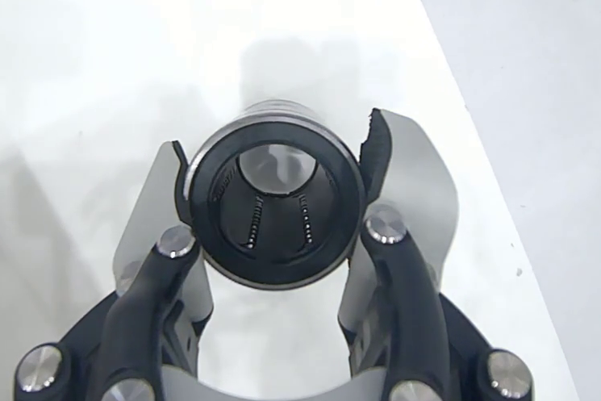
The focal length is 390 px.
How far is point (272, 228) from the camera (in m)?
0.12
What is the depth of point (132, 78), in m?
0.17
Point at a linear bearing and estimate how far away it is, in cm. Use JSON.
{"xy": [274, 219], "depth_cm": 12.2}
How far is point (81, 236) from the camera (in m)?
0.19
